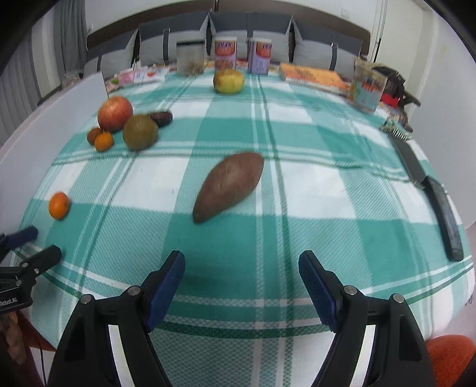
Input: To grab the dark small fruit @ 162,118, should the gripper move toward the right or left side of the image?
Output: left
Input: After a horizontal mirror of the image, is the dark small fruit @ 162,118 found to the right or left of the book?
Output: right
Input: Would shifting the sweet potato a little to the right in the picture bring it closer to the book there?
Output: yes
Input: Cropping in from just one edge, from which edge, top or bottom, would the dark small fruit @ 162,118 survive longer than the sweet potato?
Output: bottom
Input: If the gripper always grabs whichever remaining object is closest to the camera, would it grab the dark small fruit @ 162,118 later than the sweet potato?
Output: yes
Input: Subtracting the camera distance of the dark small fruit @ 162,118 from that of the sweet potato, is the result negative or positive?
Output: negative
